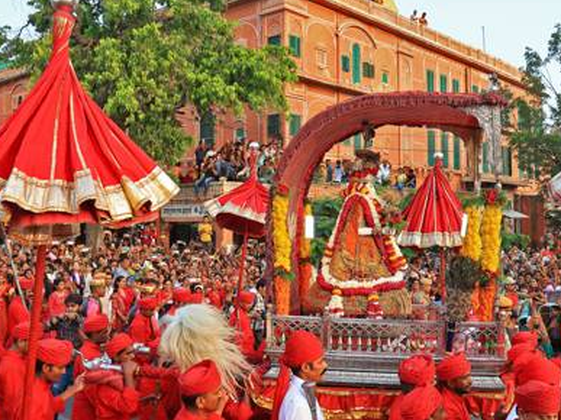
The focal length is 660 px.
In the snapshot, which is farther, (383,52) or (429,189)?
(383,52)

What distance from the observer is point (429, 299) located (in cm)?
1260

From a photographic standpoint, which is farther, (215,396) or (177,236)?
(177,236)

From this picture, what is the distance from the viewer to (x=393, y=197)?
82.3ft

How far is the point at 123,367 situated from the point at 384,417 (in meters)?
2.28

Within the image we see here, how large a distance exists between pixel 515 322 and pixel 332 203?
1321cm

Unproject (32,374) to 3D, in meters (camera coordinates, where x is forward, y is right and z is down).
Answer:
(3.81, -1.37, 0.91)

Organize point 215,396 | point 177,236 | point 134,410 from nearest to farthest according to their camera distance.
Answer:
point 215,396
point 134,410
point 177,236

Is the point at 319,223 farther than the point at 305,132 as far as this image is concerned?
Yes

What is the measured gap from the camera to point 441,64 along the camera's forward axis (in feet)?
122

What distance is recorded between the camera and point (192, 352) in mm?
5065

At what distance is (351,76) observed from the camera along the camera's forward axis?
3238 cm

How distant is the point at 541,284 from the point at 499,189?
31.6 ft

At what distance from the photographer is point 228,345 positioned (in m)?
5.33

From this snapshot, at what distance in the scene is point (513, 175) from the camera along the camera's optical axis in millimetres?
43280

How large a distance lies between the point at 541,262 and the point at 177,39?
13.5 meters

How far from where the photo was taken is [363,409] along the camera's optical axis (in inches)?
233

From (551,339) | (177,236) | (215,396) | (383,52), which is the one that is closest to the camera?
(215,396)

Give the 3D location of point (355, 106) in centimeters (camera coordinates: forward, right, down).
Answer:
(759, 88, -120)

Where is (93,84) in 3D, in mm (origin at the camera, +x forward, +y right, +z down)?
(21071, -5843, -3940)

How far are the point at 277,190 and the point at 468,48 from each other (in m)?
34.3

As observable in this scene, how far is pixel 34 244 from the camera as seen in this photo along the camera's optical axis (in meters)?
4.26

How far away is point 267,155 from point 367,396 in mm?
19491
